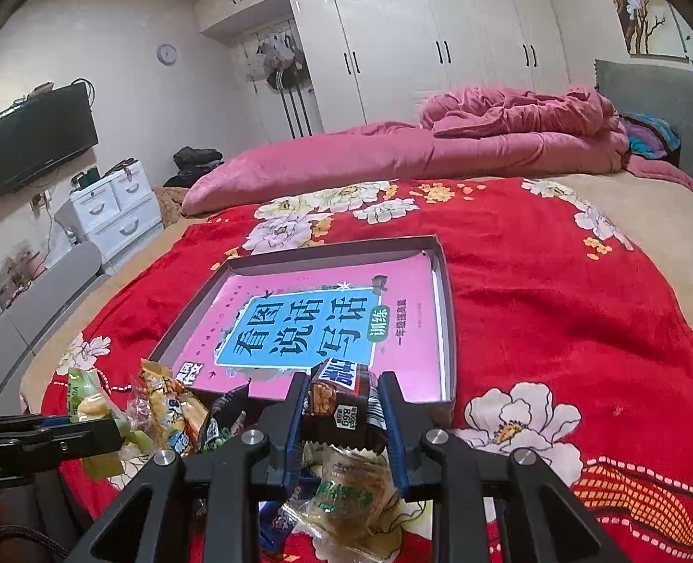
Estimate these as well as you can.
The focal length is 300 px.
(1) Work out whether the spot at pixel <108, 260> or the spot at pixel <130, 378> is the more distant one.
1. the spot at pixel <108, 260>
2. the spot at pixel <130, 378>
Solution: 1
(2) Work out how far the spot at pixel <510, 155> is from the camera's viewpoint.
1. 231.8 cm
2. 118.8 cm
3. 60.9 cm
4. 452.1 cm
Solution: 3
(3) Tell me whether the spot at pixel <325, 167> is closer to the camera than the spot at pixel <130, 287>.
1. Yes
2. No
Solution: 2
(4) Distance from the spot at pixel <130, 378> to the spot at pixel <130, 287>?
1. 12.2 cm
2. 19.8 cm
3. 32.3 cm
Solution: 3
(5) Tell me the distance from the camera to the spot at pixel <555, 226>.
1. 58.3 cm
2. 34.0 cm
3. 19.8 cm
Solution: 2
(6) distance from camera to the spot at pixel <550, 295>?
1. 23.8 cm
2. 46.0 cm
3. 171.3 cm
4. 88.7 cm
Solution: 1
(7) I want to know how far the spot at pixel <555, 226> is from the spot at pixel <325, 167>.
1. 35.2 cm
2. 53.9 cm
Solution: 2
